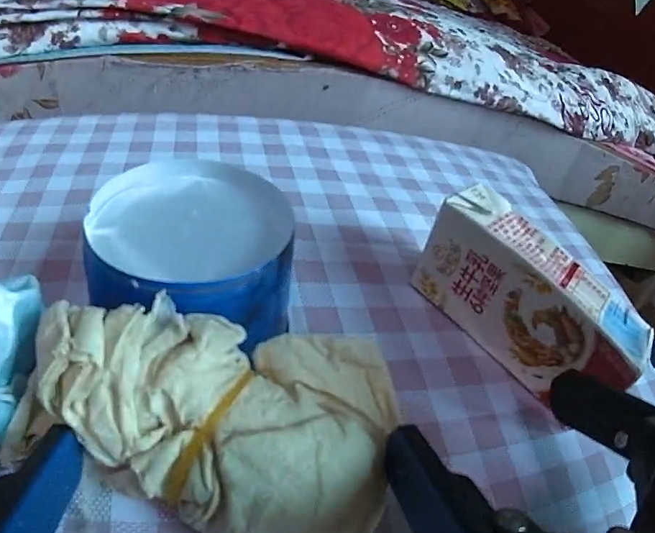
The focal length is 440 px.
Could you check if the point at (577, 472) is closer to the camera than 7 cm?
no
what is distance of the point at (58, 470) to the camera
8.0 cm
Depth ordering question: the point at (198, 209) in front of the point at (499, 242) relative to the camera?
yes
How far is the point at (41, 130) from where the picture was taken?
25.1 cm
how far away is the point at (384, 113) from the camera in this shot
40.3 cm
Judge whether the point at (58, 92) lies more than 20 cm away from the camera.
yes
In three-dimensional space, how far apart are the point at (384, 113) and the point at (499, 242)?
27.2 cm
